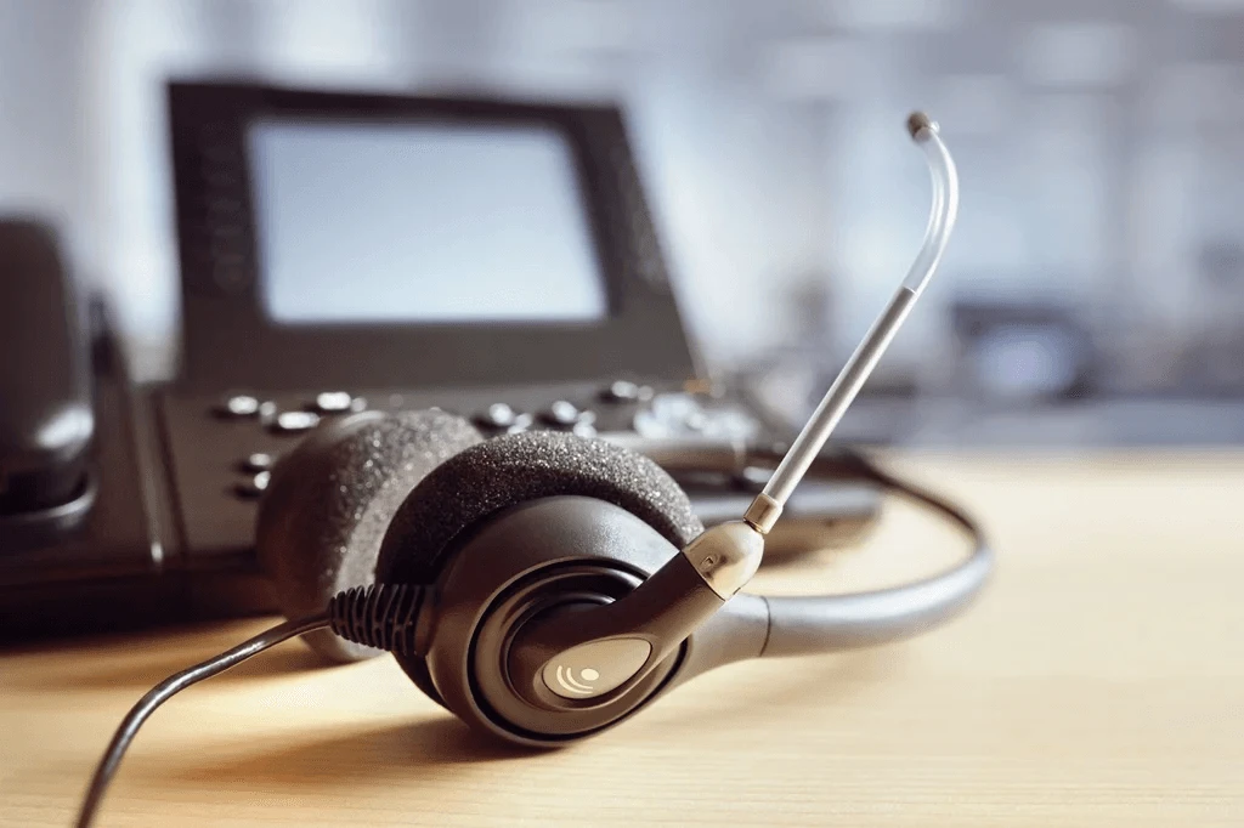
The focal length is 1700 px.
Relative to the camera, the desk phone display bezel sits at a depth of 0.465 meters.
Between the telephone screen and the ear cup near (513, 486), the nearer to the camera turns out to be the ear cup.
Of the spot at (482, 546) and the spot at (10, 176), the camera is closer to the spot at (482, 546).
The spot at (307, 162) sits 0.480 meters from the camera.
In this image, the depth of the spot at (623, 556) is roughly 0.299 meters.
